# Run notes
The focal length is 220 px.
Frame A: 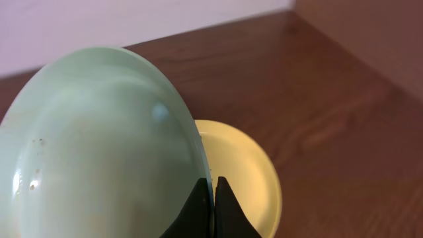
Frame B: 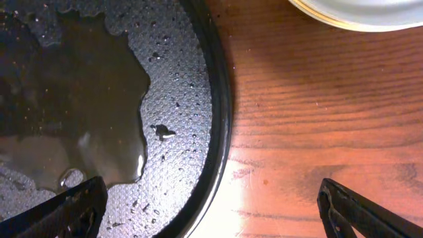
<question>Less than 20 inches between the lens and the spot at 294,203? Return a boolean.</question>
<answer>true</answer>
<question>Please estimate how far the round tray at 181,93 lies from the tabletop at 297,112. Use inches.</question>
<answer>3.8</answer>
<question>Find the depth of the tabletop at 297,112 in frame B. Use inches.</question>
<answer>6.9</answer>
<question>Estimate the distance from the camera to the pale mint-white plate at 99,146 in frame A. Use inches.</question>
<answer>4.5</answer>
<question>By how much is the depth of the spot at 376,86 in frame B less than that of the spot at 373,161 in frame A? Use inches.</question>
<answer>5.9</answer>
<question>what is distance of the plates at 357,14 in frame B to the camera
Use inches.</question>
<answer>5.5</answer>
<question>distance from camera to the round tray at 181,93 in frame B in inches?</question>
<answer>7.1</answer>
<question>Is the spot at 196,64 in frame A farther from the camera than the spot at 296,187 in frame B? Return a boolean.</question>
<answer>true</answer>
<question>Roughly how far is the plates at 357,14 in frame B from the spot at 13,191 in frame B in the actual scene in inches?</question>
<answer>13.2</answer>
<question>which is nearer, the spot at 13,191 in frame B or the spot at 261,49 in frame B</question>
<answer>spot at 261,49 in frame B</answer>
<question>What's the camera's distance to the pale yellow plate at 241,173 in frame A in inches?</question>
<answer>11.3</answer>
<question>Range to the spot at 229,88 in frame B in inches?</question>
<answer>6.8</answer>
